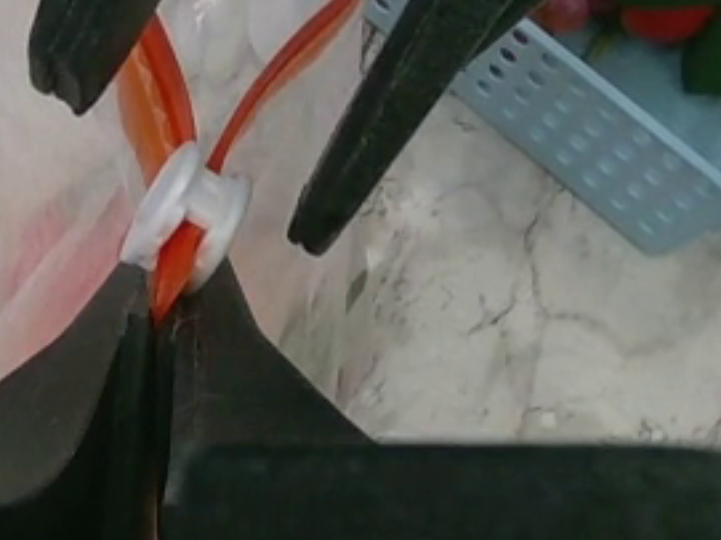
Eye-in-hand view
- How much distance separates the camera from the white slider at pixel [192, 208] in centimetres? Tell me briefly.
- 11.6 cm from the camera.
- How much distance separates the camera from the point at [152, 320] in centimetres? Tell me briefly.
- 11.1 cm from the camera.
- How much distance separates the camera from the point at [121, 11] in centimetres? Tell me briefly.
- 10.5 cm from the camera.
